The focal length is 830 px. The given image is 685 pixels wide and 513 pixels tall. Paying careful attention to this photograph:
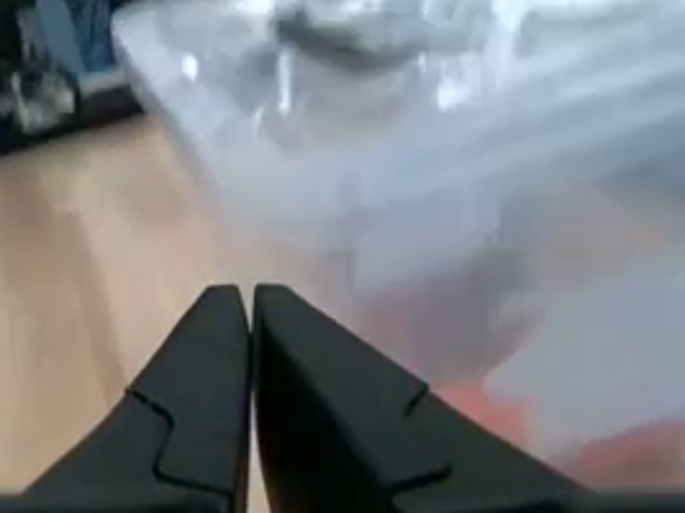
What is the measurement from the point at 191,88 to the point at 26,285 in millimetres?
284

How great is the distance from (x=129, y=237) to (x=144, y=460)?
47.8 cm

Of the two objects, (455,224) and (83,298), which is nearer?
(455,224)

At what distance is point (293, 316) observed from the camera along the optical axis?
9.4 cm

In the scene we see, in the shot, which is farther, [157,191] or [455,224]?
[157,191]

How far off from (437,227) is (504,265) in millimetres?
34

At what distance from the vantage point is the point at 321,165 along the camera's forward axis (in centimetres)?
19.7

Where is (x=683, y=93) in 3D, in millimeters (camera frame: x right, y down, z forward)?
(83, -41, 225)

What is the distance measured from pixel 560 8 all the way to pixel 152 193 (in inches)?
13.89

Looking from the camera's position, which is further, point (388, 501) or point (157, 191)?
point (157, 191)

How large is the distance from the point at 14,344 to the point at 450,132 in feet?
1.022

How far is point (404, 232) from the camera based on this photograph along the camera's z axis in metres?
0.214

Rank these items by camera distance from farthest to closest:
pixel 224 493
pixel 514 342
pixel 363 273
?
1. pixel 514 342
2. pixel 363 273
3. pixel 224 493

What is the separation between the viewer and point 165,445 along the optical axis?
6.4 cm

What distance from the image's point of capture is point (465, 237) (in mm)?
229

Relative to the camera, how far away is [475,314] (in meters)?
0.249

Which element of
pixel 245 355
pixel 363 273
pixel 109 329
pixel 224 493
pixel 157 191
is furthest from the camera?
pixel 157 191

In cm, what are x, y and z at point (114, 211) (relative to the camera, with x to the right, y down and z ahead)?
(-15.9, -3.1, 56.3)

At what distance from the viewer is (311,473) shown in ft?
0.257

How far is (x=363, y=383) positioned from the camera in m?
0.079

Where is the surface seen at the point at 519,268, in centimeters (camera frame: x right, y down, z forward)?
(4.8, 0.3, 24.8)

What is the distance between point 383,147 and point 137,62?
126 millimetres

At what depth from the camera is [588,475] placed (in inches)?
12.33
